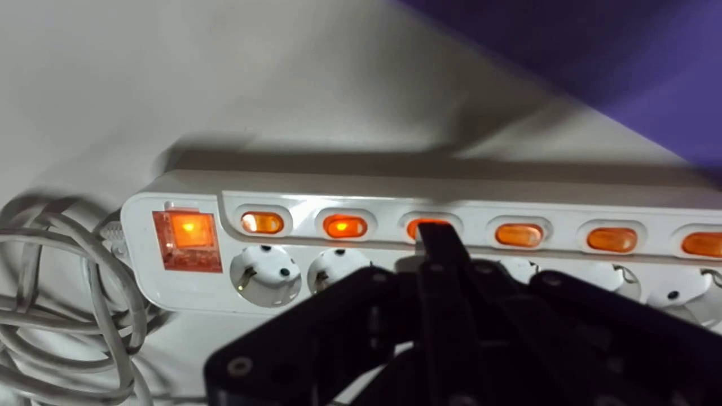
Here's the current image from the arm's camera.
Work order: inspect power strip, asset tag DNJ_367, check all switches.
**Question:** More than 100 millimetres between the camera and the strip at [189, 291]?
**Answer:** Yes

**Question:** Find the distance between the spot at [266, 255] and the camera. In mm, please. No need to be exact.
**Answer:** 227

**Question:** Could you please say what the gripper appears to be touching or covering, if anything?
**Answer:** A switch on the power strip

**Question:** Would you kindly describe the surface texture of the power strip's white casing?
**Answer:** Smooth and plain

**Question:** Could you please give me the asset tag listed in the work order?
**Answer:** The asset tag is DNJ_367.

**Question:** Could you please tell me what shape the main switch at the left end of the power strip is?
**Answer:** Roughly square

